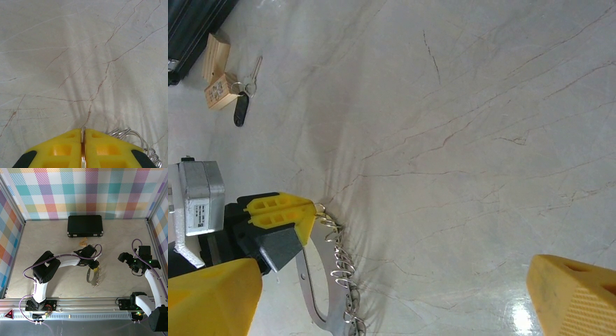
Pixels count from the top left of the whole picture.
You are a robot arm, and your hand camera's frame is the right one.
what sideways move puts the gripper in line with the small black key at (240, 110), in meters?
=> Left by 0.198 meters
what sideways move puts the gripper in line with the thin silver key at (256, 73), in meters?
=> Left by 0.166 meters
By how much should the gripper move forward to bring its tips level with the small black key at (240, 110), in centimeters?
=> Roughly 28.7 centimeters
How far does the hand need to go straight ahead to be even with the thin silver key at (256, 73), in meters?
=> Roughly 0.284 meters
